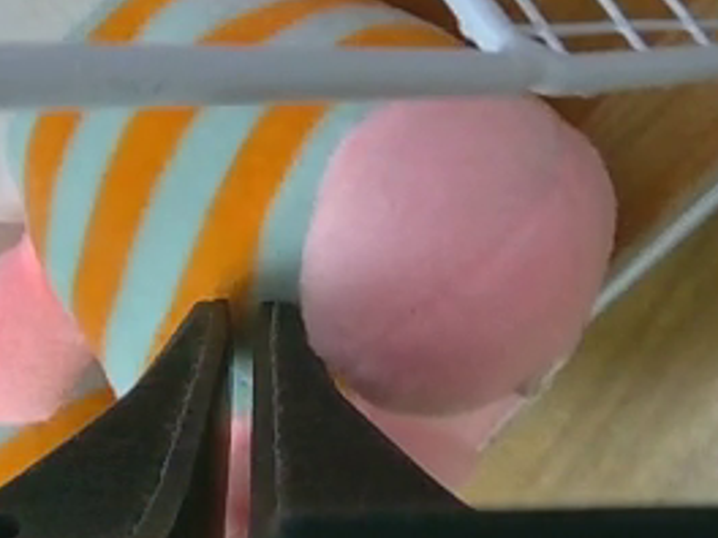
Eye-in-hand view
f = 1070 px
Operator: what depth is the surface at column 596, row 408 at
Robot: Estimated at 20.0 cm.
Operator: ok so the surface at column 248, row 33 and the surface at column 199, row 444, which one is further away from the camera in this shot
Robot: It would be the surface at column 248, row 33.
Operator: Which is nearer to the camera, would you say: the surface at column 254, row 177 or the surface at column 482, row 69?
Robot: The surface at column 482, row 69.
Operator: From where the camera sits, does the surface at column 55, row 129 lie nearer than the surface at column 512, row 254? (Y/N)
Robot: N.
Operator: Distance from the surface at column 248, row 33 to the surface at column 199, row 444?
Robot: My estimate is 7.0 cm.
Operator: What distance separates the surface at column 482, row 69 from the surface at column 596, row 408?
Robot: Around 12.0 cm.
